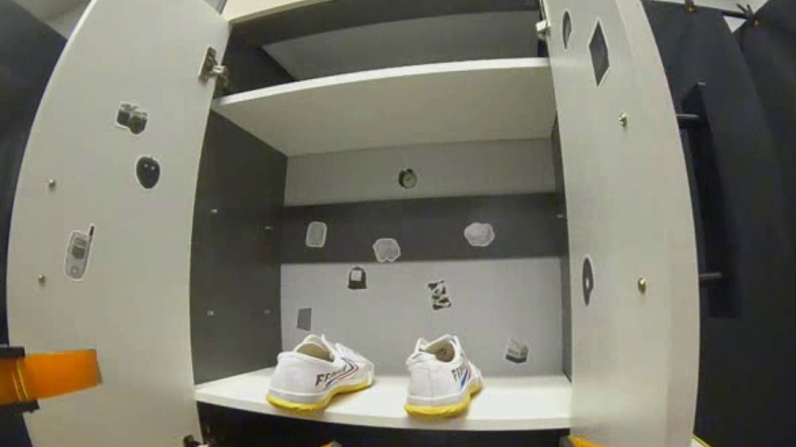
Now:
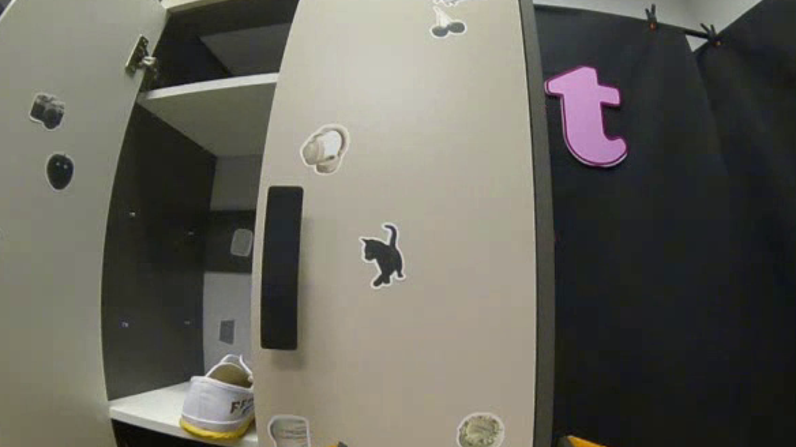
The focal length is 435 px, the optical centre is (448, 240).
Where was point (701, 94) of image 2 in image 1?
[744, 73]
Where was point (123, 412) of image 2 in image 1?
[209, 394]
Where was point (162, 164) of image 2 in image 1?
[237, 164]
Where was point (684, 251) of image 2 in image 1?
[737, 228]
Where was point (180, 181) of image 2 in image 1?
[255, 180]
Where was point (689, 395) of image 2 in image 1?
[746, 371]
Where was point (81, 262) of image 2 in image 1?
[169, 254]
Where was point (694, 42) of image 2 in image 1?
[733, 23]
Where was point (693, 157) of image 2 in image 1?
[740, 136]
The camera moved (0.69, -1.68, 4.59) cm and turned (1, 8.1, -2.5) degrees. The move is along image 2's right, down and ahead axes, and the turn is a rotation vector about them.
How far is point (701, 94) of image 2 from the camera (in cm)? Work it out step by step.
Match in image 1: (744, 73)
Lens distortion: too large to triangulate
Estimated depth ≈ 93.0 cm
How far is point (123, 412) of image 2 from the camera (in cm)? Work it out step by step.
Match in image 1: (209, 394)
Lens distortion: too large to triangulate
Estimated depth ≈ 38.1 cm
